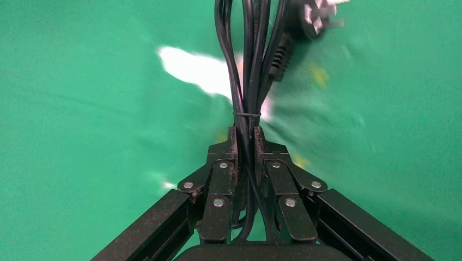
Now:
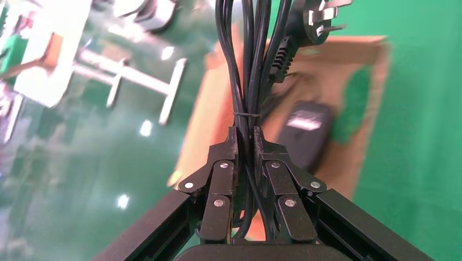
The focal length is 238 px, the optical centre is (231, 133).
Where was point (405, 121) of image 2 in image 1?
out of view
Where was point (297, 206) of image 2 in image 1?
on the gripper
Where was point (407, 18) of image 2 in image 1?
out of view
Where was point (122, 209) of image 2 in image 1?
out of view
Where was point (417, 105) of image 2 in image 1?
out of view
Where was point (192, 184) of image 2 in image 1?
on the gripper
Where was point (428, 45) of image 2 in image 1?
out of view
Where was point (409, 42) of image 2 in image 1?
out of view
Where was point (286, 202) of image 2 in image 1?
on the gripper
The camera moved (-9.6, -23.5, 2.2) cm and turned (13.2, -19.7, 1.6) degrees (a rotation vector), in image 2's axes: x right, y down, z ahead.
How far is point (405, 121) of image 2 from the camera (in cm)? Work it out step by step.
Match in image 1: out of view, so can't triangulate
Depth by eye ≈ 23.4 cm
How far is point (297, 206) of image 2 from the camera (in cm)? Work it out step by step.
Match in image 1: it moves with the camera, so can't triangulate
Depth by eye ≈ 9.3 cm
